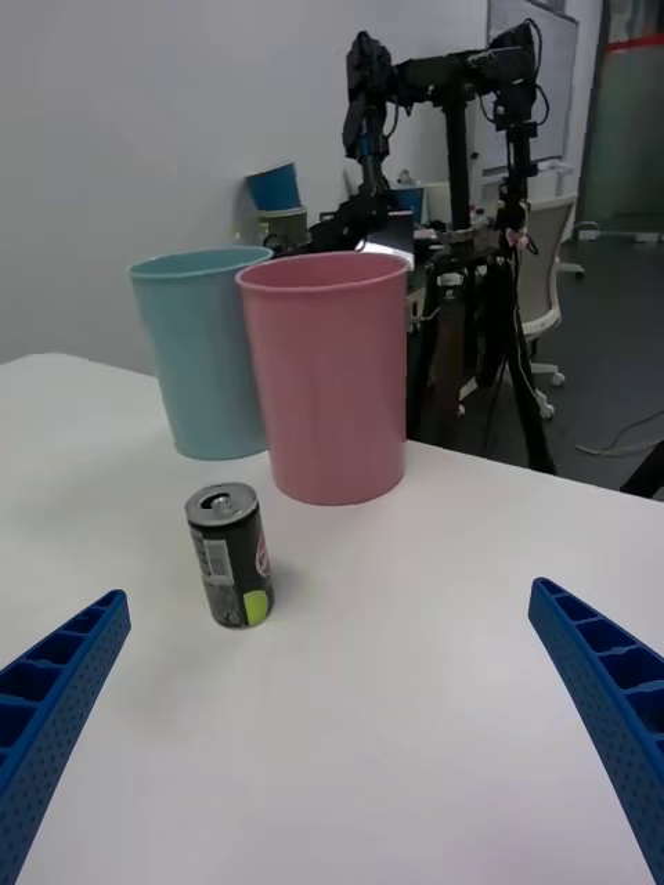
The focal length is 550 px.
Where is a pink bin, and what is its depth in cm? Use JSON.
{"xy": [331, 376], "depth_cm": 48.5}
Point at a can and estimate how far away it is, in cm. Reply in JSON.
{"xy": [230, 556], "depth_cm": 38.5}
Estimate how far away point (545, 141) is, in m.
3.967
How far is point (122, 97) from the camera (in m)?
1.640
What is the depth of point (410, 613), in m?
0.421
